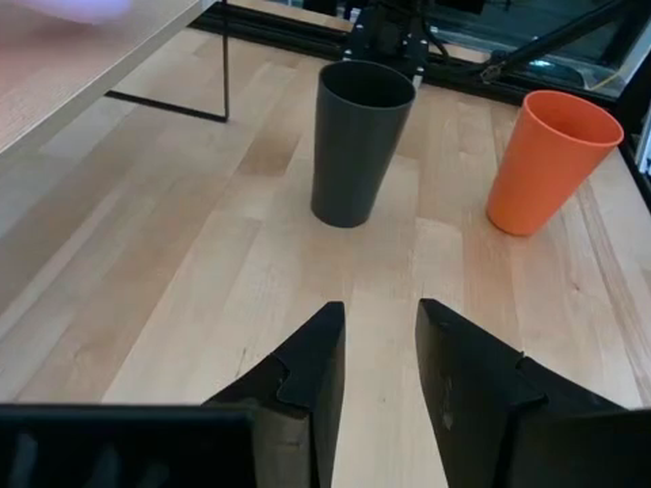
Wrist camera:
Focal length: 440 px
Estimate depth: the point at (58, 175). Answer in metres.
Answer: Somewhere near 0.409 metres.
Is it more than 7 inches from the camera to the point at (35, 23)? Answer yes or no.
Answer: Yes.
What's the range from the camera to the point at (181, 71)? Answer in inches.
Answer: I'd say 22.6 inches.
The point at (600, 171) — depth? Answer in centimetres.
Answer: The point at (600, 171) sits about 56.3 centimetres away.
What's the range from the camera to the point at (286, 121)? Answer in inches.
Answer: It's 20.9 inches away.
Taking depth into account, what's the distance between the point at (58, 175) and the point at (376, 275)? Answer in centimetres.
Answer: About 30.6 centimetres.
